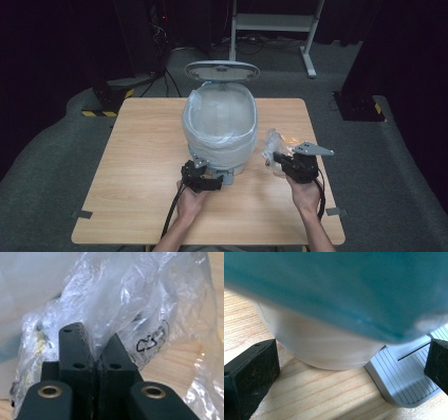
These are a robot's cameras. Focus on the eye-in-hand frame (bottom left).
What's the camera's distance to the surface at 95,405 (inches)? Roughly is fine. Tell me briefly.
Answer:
From the lens, the surface at 95,405 is about 3 in away.
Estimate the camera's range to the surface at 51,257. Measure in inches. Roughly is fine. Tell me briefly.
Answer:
The camera sees the surface at 51,257 at a depth of 6 in.
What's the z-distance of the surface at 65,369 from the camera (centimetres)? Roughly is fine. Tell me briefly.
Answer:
In camera coordinates, the surface at 65,369 has a depth of 8 cm.
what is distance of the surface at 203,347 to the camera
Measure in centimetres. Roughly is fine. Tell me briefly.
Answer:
The distance between the lens and the surface at 203,347 is 29 cm.
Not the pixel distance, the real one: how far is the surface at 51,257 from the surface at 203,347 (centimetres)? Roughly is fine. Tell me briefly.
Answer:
As the crow flies, the surface at 51,257 to the surface at 203,347 is 19 cm.
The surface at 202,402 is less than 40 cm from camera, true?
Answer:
yes
